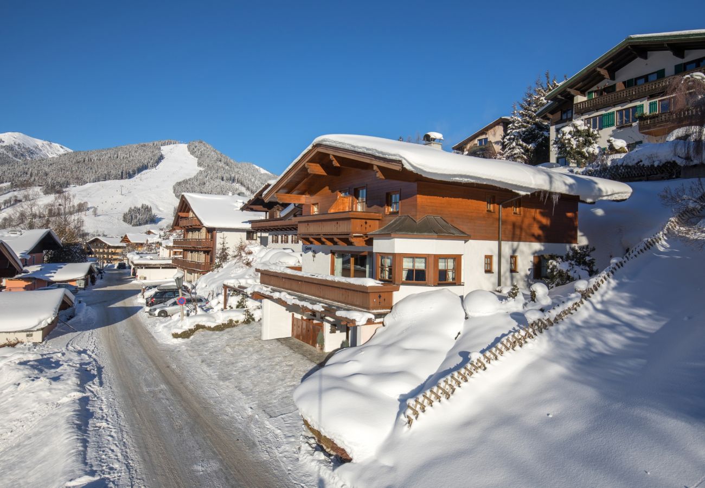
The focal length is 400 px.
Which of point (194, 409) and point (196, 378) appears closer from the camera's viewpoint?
point (194, 409)

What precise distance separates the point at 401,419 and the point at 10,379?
16149mm

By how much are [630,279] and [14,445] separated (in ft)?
64.9

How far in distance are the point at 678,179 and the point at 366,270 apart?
24.1 metres

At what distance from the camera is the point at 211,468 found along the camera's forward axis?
32.4ft

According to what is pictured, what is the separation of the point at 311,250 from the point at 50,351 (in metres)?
14.2

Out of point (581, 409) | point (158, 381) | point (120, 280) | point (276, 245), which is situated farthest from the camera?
point (120, 280)

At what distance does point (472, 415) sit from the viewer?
8625 mm

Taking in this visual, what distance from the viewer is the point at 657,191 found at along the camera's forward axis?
26.6 metres

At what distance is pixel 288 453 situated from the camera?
10484 mm

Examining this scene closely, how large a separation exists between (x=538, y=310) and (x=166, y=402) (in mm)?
12671

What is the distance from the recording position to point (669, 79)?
30359 millimetres

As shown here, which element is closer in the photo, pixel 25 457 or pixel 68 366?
pixel 25 457

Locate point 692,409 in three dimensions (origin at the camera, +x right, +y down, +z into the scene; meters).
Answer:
(5.70, 2.78, 6.75)

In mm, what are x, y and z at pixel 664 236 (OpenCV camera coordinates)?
(13913, -326, 17953)

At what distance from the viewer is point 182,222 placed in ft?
174

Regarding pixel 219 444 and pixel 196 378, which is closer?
pixel 219 444

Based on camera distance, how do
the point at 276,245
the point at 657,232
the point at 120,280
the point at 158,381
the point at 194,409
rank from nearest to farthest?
the point at 194,409
the point at 158,381
the point at 657,232
the point at 276,245
the point at 120,280

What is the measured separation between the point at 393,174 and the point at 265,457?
1072cm

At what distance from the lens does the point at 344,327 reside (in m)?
19.9

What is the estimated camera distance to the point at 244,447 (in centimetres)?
1091

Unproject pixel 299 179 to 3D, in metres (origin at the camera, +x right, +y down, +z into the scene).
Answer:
(-3.02, -3.70, 23.00)

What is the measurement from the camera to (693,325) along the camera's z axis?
31.3ft
